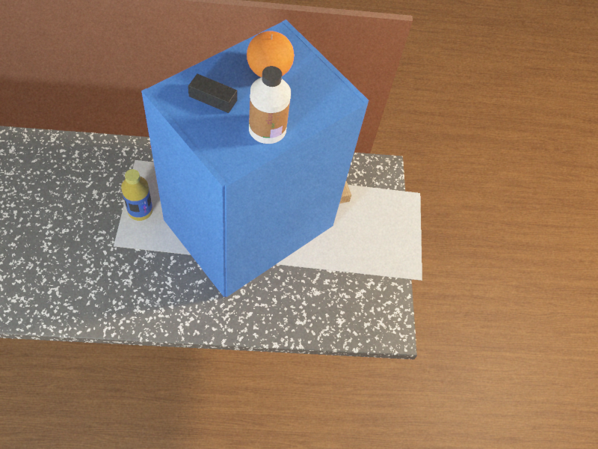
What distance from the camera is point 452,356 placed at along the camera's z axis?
2056 millimetres

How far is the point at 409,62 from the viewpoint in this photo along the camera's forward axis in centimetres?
267.6

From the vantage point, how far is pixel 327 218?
143.8 centimetres

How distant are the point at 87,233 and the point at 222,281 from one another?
343 mm

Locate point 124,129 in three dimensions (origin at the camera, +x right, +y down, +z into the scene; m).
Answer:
(-0.561, -0.306, 2.082)

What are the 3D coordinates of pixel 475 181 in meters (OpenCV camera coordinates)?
(0.654, -0.160, 2.406)

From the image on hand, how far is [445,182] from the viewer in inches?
94.15

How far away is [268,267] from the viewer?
1429mm

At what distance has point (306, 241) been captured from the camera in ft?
4.81

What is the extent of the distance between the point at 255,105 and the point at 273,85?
1.84 inches

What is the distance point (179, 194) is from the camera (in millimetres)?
1252

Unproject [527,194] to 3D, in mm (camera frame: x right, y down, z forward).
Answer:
(846, -112, 2400)

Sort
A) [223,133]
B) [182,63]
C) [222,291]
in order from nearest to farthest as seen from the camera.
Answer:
1. [223,133]
2. [222,291]
3. [182,63]

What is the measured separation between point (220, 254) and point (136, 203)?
283 millimetres

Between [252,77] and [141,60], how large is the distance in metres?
0.79

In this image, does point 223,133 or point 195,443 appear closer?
point 223,133

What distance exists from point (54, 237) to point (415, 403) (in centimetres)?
116.7

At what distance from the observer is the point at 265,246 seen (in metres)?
1.32

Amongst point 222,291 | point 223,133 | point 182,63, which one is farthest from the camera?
point 182,63

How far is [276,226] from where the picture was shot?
1.28 metres

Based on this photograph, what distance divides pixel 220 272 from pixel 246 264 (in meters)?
0.06

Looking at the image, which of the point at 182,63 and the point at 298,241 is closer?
the point at 298,241
